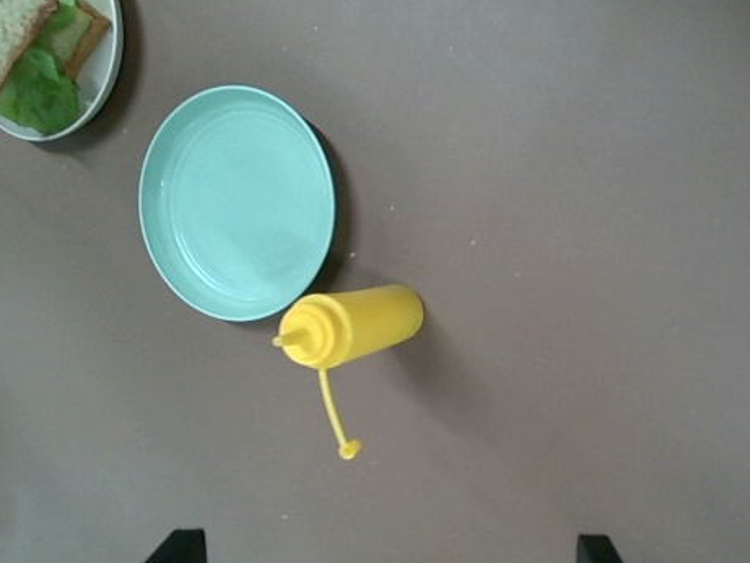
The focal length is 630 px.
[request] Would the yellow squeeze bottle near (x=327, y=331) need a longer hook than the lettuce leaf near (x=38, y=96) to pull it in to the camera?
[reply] No.
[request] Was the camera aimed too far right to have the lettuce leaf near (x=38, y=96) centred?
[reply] Yes.
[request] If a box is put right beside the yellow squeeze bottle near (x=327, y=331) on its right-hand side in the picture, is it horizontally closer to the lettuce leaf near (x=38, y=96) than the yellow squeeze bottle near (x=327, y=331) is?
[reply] No.
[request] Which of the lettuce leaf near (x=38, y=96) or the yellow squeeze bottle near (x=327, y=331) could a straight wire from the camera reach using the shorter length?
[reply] The yellow squeeze bottle.
